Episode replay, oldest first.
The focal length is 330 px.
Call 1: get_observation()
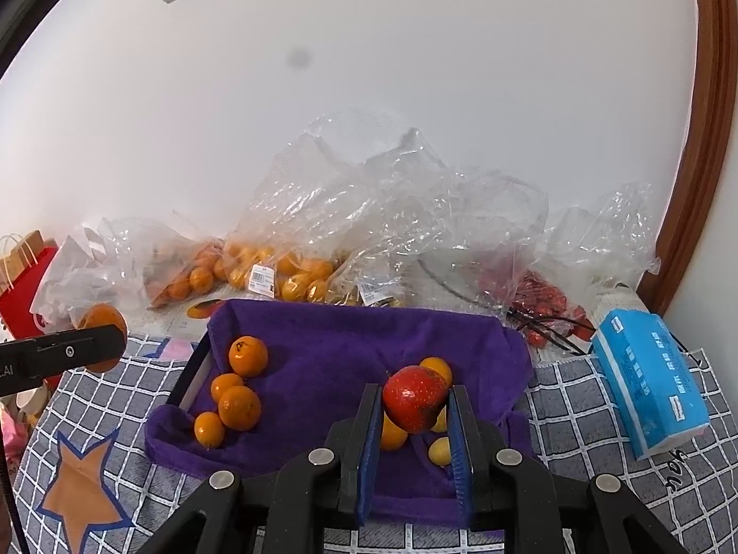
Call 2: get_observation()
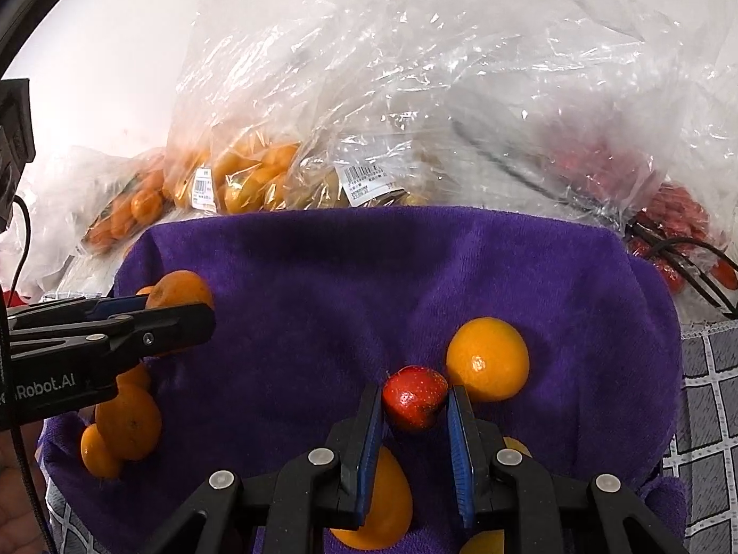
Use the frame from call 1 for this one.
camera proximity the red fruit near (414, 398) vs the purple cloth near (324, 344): the red fruit
